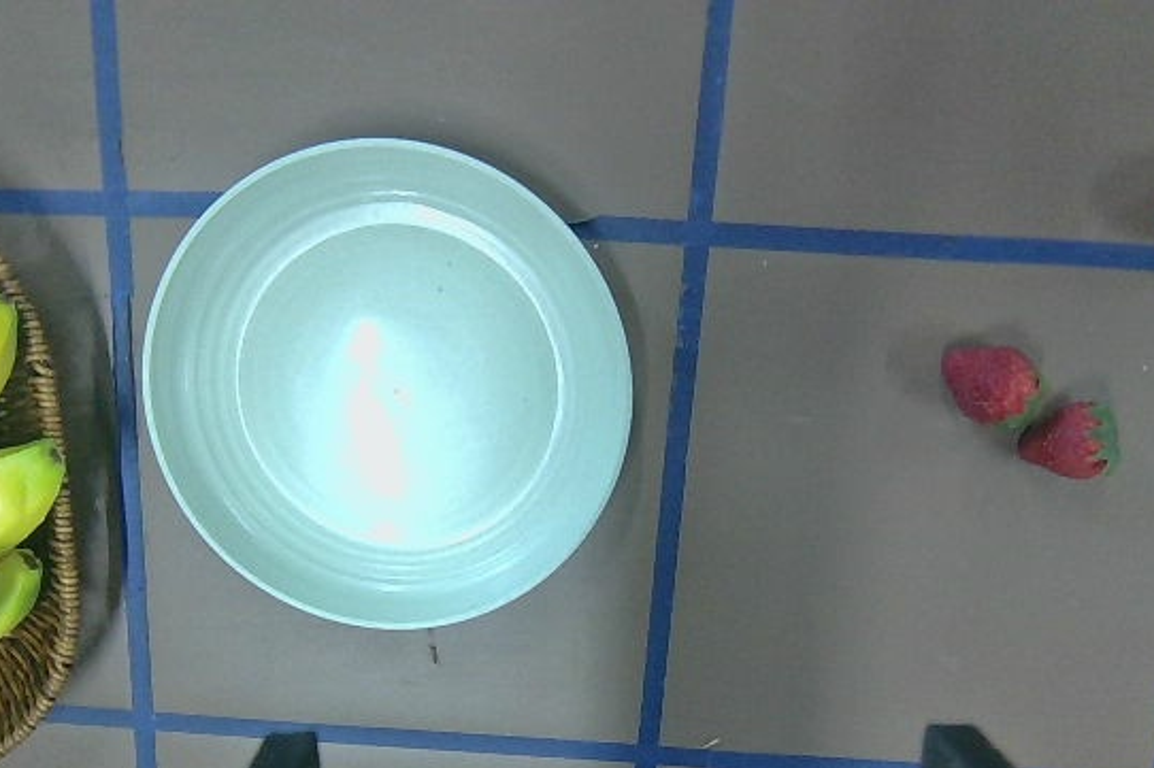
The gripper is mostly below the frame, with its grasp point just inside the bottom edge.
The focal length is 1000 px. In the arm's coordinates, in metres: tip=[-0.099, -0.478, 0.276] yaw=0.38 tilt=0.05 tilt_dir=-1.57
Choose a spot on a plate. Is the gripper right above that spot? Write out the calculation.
Plate: at (386, 356)
Going straight down, the gripper lands at: (600, 445)
Error right in the picture ≈ -0.088 m
Error up in the picture ≈ 0.037 m
Picture right, in the arm's axes = (cos(yaw), sin(yaw)) = (cos(0.38), sin(0.38)) = (0.929, 0.371)
Picture up, in the arm's axes = (-sin(yaw), cos(yaw)) = (-0.371, 0.929)
Move = error right · picture right + error up · picture up = -0.088 · (0.929, 0.371) + 0.037 · (-0.371, 0.929) = (-0.095, 0.002) m
Goal = tip + move = (-0.099, -0.478) + (-0.095, 0.002) = (-0.194, -0.476) m
Length of the move = √((-0.095)² + 0.002²) = 0.095 m
Lined up (within 0.02 m)? 0.095 ≥ 0.02, so no
